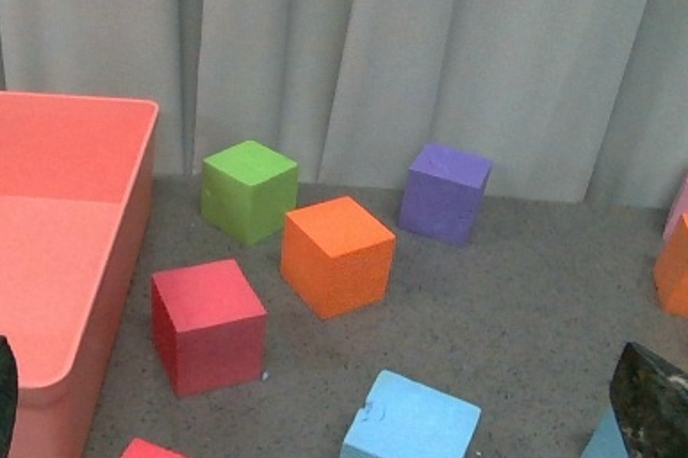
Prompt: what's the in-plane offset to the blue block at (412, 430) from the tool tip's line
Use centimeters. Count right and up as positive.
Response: (7.9, -20.9)

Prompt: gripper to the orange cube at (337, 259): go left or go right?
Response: right

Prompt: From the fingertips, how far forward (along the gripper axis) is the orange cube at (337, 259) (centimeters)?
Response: 35.2

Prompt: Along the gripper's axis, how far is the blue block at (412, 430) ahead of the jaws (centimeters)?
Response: 19.3

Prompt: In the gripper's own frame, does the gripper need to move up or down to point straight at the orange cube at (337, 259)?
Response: down

